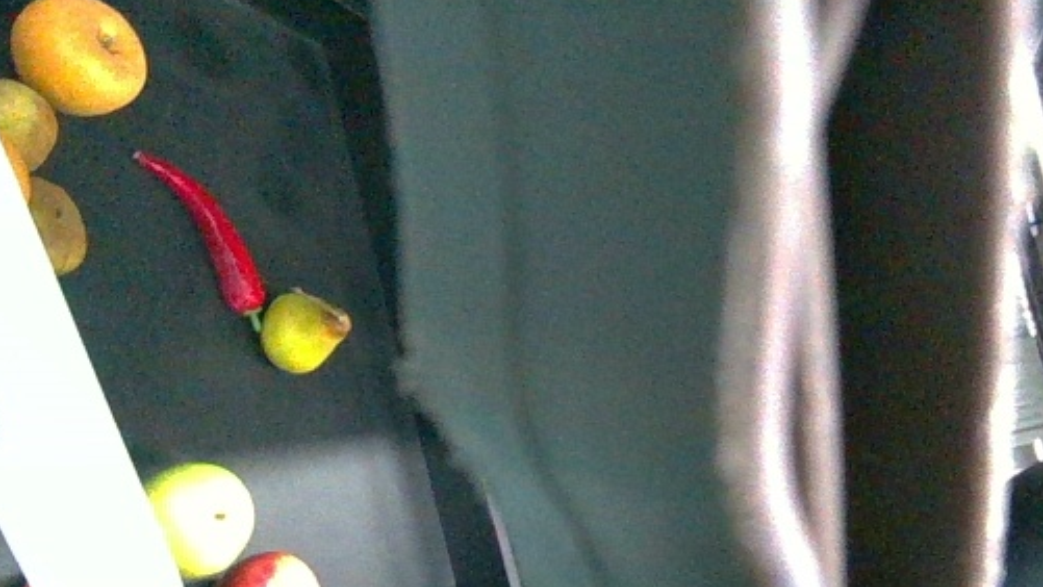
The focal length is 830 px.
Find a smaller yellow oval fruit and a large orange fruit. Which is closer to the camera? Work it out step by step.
Smaller yellow oval fruit: at (302, 332), depth ≈ 72.1 cm
Large orange fruit: at (75, 48), depth ≈ 55.6 cm
Comparison: 55.6 < 72.1
Closer: large orange fruit
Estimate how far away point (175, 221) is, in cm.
67.0
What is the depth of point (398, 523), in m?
0.84
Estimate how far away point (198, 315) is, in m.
0.67
